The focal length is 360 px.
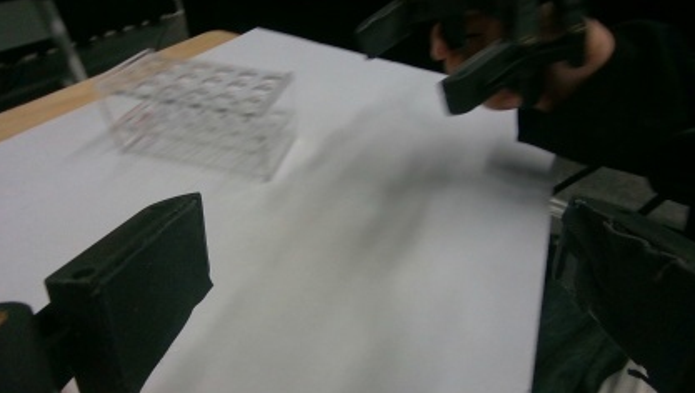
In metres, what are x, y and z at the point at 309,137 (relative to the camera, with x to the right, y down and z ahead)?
(-0.042, -0.064, 0.393)

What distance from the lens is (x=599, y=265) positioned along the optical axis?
0.245ft

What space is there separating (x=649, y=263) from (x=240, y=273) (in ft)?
0.788

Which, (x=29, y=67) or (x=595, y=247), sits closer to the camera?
(x=595, y=247)

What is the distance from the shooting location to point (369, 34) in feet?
0.810

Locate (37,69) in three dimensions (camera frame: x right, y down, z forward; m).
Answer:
(-1.493, -0.615, 1.724)

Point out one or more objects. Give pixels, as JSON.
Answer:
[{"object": "clear rack", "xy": [200, 115]}]

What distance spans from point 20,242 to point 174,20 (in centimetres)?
254.7

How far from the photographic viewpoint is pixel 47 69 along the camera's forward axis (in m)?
1.729

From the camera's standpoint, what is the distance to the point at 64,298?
0.056m

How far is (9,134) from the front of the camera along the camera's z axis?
0.395 metres

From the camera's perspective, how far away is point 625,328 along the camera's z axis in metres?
0.070

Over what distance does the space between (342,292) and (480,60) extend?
6.68 inches

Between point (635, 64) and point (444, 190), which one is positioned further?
point (444, 190)

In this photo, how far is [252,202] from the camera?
1.033 ft

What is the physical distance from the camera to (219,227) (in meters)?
0.291

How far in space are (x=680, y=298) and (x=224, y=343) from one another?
0.728 ft

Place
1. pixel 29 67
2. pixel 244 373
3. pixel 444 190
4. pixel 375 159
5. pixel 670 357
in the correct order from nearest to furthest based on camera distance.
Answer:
pixel 670 357
pixel 244 373
pixel 444 190
pixel 375 159
pixel 29 67
